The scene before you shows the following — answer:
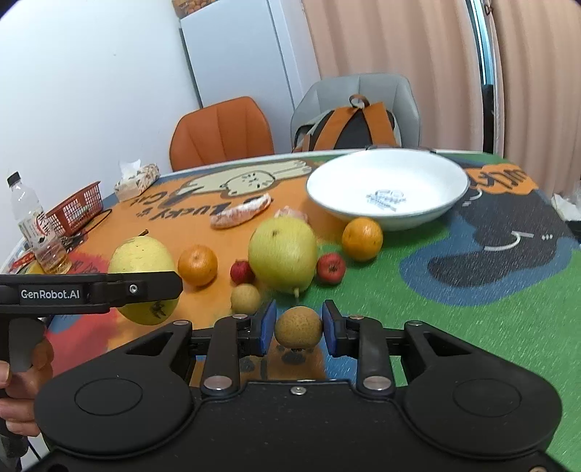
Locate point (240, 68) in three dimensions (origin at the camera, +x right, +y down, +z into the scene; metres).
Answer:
(-0.267, -0.789, 1.052)

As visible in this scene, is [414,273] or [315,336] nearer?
[315,336]

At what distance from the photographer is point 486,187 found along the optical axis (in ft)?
1.064

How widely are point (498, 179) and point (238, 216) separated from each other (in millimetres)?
405

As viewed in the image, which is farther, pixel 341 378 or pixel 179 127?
pixel 179 127

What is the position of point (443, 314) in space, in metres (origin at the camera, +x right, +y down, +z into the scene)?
(0.113, 0.059, 0.183)

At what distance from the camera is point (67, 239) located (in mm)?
500

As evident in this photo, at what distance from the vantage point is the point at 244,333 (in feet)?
0.315

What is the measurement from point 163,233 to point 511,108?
5.680 ft

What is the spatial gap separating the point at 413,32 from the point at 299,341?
1.628 meters

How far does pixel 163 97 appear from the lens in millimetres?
1011

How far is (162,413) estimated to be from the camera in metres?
0.042

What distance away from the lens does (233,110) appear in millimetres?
1106

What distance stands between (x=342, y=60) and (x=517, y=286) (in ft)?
5.074

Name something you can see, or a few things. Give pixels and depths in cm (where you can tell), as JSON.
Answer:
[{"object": "orange", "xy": [362, 234], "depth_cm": 23.6}, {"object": "water bottle", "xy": [27, 214]}, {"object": "tissue box", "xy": [137, 182], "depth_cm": 63.2}, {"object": "white bowl", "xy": [429, 214], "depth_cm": 24.0}, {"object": "small red fruit", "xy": [330, 268], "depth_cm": 23.1}, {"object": "red basket", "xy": [76, 213], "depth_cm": 56.0}]

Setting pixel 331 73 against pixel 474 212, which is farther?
pixel 331 73

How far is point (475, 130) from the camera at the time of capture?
4.061ft

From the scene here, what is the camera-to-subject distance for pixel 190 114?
3.693 ft
